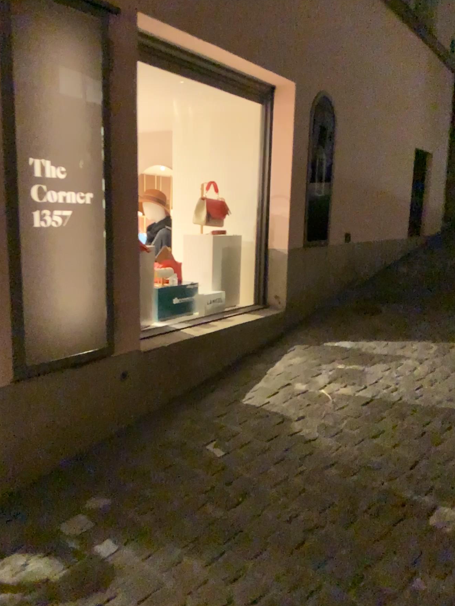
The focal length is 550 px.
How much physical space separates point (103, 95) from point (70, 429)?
138 centimetres

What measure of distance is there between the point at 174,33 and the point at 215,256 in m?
1.52

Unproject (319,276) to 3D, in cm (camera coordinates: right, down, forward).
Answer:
(70, -20, 419)

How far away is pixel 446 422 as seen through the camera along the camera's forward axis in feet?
8.01

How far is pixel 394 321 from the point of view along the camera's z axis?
385 cm

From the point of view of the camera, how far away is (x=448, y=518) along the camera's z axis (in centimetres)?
182

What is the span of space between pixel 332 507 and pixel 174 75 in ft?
7.64

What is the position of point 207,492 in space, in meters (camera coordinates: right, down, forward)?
(-0.07, 0.70, 2.03)

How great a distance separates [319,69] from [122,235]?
2225 millimetres

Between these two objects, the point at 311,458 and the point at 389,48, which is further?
the point at 389,48

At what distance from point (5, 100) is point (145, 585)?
1.61m

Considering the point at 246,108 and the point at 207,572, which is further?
the point at 246,108

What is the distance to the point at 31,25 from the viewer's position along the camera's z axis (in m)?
1.90

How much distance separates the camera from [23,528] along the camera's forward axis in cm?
187

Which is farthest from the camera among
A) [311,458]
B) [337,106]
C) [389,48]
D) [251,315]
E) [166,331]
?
[389,48]

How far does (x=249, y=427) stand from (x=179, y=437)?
0.32 meters

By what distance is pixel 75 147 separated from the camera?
2.12 m

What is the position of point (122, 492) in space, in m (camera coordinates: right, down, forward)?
(-0.39, 0.71, 2.04)

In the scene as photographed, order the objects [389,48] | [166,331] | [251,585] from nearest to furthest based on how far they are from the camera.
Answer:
1. [251,585]
2. [166,331]
3. [389,48]

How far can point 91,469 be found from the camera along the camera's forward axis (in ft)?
7.23

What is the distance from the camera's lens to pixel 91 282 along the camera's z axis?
2276 mm

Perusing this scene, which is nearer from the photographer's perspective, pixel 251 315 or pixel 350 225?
pixel 251 315

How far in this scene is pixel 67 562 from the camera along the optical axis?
5.56 ft
